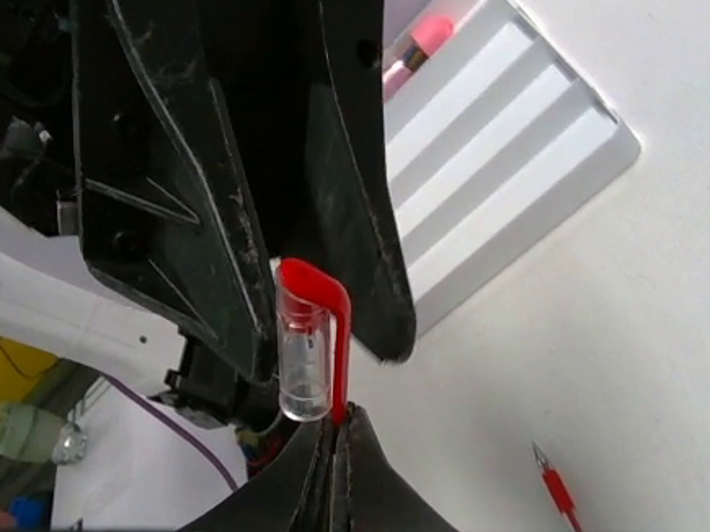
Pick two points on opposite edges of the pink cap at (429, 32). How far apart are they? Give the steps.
Actual size ~ 4.4 cm
Edge pixels: (417, 45), (446, 16)
Size in the image = sqrt((446 - 417)**2 + (45 - 16)**2) = 41 px
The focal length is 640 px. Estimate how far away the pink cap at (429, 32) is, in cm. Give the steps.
Depth = focal length * actual size / size in the image = 640 * 4.4 / 41 = 68.7 cm
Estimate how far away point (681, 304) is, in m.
0.417
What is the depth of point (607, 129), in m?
0.510
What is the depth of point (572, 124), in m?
0.540
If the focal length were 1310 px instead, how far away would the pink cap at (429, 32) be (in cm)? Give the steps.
Depth = focal length * actual size / size in the image = 1310 * 4.4 / 41 = 140.6 cm
